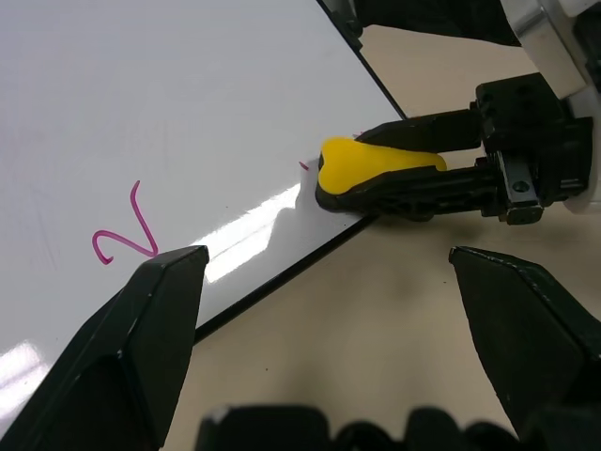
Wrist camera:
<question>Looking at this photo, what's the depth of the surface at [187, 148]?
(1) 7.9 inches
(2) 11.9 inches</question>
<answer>1</answer>
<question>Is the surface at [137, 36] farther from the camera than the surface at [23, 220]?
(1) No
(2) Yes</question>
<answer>2</answer>
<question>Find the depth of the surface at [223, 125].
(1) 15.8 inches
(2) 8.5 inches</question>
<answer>2</answer>
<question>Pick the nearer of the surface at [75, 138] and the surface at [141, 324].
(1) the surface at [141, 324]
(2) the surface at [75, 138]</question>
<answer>1</answer>
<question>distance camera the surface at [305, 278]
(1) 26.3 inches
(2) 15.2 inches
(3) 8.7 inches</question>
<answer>3</answer>
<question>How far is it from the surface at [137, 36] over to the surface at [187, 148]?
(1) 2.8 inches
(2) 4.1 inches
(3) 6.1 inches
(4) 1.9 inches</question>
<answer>1</answer>
